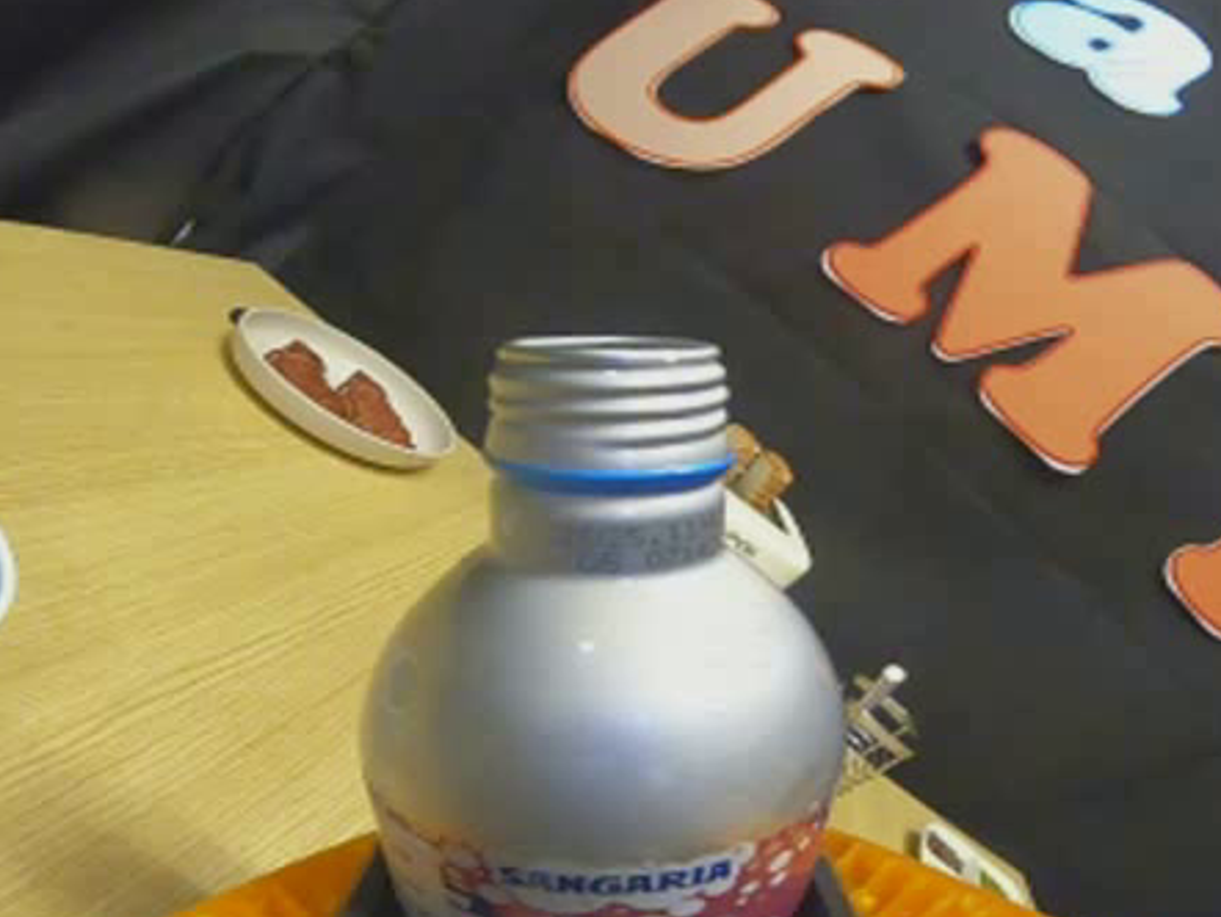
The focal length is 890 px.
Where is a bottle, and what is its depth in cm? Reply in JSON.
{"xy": [606, 694], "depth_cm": 10.0}
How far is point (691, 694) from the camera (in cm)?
10.2
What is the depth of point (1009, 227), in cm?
84.0
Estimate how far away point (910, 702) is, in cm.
87.7
